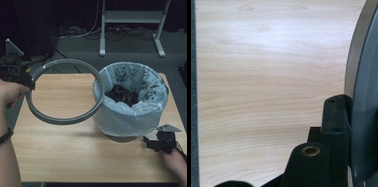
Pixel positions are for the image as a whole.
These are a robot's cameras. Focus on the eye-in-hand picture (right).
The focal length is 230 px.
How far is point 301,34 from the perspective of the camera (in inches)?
15.97

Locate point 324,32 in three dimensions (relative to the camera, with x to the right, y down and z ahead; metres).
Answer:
(0.071, -0.105, 0.404)

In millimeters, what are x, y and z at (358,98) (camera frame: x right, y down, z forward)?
(28, 2, 86)

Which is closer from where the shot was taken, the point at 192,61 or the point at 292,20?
the point at 292,20

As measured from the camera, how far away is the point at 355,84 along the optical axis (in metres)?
0.086

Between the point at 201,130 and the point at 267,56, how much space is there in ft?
0.515

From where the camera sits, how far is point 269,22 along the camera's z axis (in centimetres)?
41.1

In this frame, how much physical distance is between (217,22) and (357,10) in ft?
0.777

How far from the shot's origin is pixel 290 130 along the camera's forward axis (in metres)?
0.391

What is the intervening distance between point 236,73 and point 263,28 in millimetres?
87

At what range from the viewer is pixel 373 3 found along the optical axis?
84 millimetres

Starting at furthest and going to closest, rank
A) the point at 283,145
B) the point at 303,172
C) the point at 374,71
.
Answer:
the point at 283,145
the point at 374,71
the point at 303,172

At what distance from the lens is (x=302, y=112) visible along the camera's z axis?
0.393 meters

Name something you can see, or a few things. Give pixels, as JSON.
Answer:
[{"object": "ring", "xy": [369, 70]}]

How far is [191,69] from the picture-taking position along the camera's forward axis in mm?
1054

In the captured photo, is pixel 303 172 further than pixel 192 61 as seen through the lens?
No

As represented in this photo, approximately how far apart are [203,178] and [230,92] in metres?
0.139

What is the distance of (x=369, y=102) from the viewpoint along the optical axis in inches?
3.40
